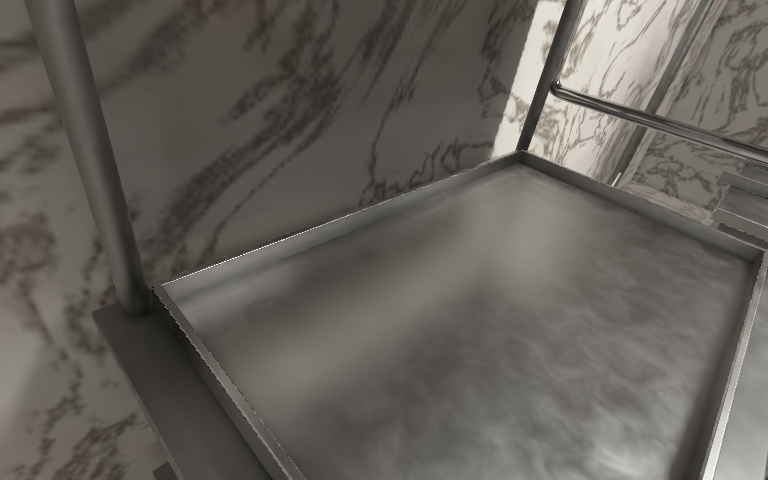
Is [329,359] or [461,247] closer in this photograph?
[329,359]

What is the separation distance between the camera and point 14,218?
0.51m

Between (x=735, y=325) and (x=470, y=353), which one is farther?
(x=735, y=325)

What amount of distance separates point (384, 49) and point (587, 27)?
101.2 cm

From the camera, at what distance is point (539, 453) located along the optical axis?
44.6cm

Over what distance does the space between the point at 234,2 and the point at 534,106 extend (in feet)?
2.82

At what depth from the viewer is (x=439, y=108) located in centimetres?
102.9

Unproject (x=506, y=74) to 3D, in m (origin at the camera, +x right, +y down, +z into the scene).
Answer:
(0.361, -0.487, 1.182)

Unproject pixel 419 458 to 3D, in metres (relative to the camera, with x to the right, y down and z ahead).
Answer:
(0.037, 0.230, 0.423)

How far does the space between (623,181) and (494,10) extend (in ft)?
9.65

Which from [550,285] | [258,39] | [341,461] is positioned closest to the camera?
[341,461]

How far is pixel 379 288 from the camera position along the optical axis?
633mm

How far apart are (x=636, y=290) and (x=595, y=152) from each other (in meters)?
1.84

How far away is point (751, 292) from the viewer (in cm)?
71.4

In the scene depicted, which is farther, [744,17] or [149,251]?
[744,17]

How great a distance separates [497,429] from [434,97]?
2.555ft

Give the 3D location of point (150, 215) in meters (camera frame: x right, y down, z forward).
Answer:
(-0.366, -0.038, 0.629)

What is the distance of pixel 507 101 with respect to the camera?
126.6 cm

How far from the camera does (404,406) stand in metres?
0.47

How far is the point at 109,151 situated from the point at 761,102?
393.3cm

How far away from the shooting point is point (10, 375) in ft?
1.96

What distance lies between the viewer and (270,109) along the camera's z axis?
687 millimetres

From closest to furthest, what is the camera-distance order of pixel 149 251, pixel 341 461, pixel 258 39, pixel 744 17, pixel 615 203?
pixel 341 461, pixel 258 39, pixel 149 251, pixel 615 203, pixel 744 17
